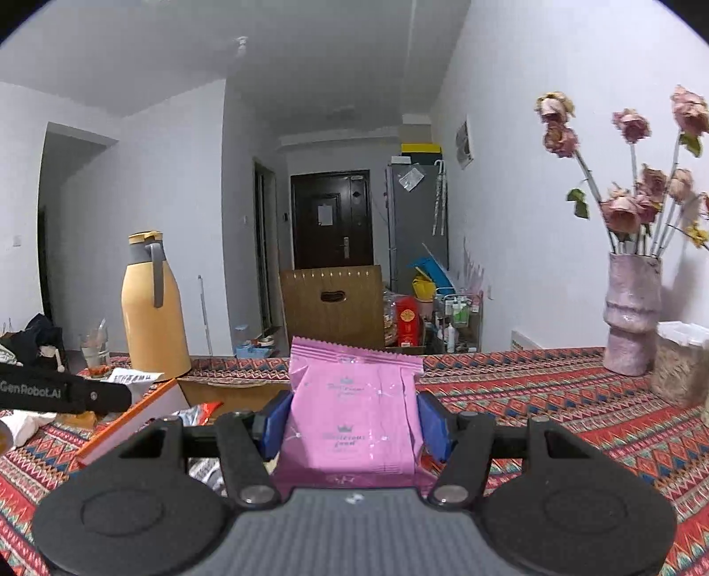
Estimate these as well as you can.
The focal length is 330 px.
Prompt: Distance of the spot at pixel (353, 260) relative to the spot at pixel (378, 513) in meters? Reply in plain English.
Response: Between the spot at pixel (378, 513) and the spot at pixel (353, 260), the distance is 4.82 m.

Prompt: Measure how much further back the spot at pixel (268, 119) is relative to the spot at pixel (134, 150). Give it in meters. Reply in plain English.
Response: Taking the spot at pixel (134, 150) as the reference, the spot at pixel (268, 119) is farther away by 1.04 m.

Prompt: Which is the more distant of the spot at pixel (378, 513) and the spot at pixel (353, 260)? Reply in plain English.
Response: Depth comparison of the spot at pixel (378, 513) and the spot at pixel (353, 260): the farther is the spot at pixel (353, 260).

Prompt: How far is the spot at pixel (204, 165) from me, looking through this camera in meters? Reply in plain English.
Response: From the lens, the spot at pixel (204, 165) is about 2.47 m away.

